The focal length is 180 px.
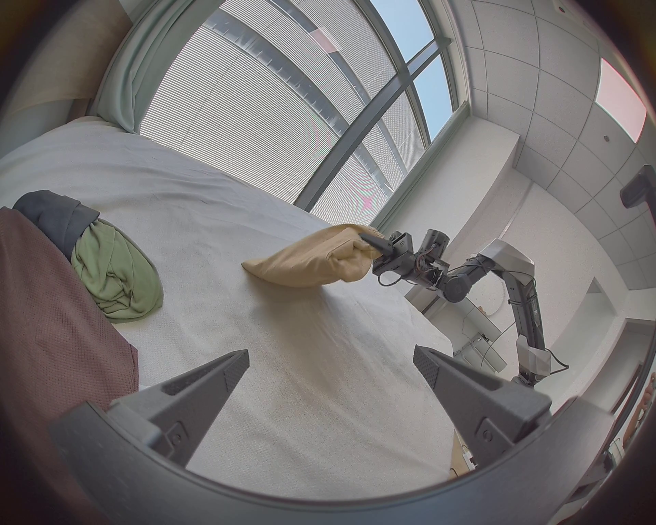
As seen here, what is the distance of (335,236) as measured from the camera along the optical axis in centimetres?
32.3

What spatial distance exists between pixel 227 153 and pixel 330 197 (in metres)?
0.936

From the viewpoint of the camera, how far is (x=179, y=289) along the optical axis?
0.200 metres

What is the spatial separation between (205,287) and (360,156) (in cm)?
164.1

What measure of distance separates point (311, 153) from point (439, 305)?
2.446m

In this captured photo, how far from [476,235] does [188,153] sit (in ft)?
10.539

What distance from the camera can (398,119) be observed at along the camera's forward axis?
4.524ft

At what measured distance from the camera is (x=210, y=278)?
0.255 metres

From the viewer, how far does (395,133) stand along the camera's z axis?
1467mm

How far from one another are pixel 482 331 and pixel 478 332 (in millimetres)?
117

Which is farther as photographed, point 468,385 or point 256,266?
point 256,266

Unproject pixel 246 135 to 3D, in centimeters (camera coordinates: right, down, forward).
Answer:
(-50.2, -79.1, 88.9)

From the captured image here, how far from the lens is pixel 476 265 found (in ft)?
1.077

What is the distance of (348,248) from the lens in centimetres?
28.0

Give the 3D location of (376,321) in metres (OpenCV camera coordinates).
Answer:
(0.152, 0.181, 0.528)

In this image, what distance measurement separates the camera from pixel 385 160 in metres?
1.626

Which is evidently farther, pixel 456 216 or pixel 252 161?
pixel 456 216

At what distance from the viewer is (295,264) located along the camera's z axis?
29.3cm

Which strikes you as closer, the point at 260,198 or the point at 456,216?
the point at 260,198

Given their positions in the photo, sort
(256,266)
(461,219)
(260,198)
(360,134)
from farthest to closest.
(461,219), (360,134), (260,198), (256,266)

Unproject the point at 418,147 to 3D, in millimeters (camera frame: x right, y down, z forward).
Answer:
(1090, -1400, 1761)

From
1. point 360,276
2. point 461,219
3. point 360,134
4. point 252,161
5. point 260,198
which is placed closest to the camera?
point 360,276

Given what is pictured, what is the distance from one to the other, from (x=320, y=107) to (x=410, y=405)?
162.2 centimetres
